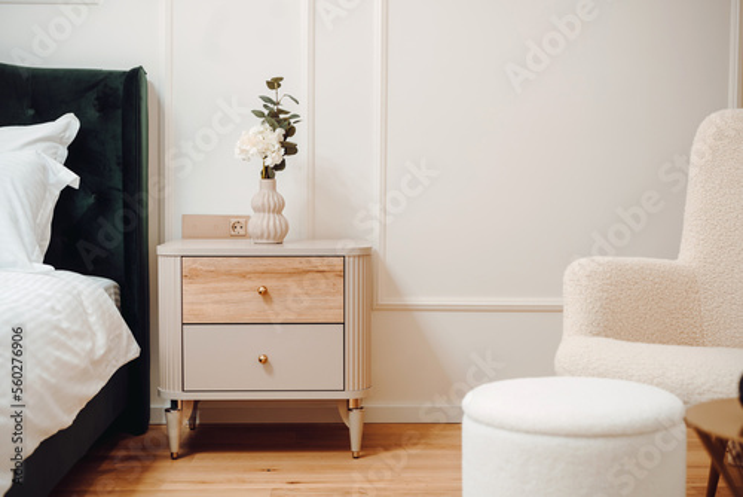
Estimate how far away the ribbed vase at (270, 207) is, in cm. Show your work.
Edges: (268, 178), (268, 243)
True size ≈ 20.7 cm
Size in the image = 243 - 178 = 65 px
Focal length ≈ 720 px
Distance = focal length × true size / size in the image = 720 × 20.7 / 65 = 229.3 cm
